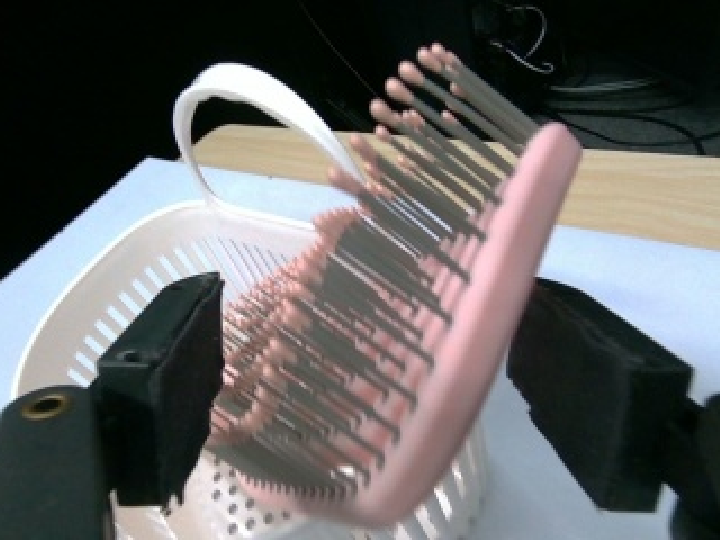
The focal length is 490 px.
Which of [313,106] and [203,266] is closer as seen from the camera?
[203,266]

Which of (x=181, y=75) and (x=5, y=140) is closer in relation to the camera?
(x=5, y=140)

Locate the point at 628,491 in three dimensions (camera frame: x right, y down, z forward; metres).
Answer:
(0.039, 0.032, 0.074)

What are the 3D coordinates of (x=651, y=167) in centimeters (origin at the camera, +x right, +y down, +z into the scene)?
(17.5, -6.2, 31.0)

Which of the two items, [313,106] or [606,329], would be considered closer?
[606,329]

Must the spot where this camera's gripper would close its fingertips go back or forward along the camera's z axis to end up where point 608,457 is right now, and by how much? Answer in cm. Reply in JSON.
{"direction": "back", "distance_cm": 3.9}

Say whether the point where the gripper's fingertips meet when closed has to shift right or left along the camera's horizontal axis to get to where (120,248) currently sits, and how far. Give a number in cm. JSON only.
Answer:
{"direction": "left", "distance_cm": 10.2}

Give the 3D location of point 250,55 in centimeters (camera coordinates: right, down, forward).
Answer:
(-26.6, -52.0, 116.0)

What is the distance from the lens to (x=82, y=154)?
0.93 m

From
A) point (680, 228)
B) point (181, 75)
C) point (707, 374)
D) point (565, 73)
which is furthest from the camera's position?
point (565, 73)

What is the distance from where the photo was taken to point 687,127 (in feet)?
4.21

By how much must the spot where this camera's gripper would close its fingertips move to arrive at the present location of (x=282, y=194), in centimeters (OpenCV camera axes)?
(-5.9, -6.6, 25.7)

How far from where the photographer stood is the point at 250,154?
1.567 feet

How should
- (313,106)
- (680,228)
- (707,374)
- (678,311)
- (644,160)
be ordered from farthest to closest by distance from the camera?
(313,106), (644,160), (680,228), (678,311), (707,374)

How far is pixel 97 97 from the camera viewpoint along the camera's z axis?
920 millimetres

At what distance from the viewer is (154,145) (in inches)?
40.63

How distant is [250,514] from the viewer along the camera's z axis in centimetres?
19.8

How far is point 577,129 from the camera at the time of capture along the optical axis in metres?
1.41

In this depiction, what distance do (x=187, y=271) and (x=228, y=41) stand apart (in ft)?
3.44

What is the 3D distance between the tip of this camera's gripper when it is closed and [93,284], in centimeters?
13.7

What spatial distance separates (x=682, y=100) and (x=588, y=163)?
4.258 ft

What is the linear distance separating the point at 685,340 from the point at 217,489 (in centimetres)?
20.6

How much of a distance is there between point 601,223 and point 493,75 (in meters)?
1.13

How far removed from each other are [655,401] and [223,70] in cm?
12.8

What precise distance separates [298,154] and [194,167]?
0.888ft

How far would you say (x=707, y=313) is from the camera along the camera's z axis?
8.49 inches

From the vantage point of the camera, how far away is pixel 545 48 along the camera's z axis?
1.37 meters
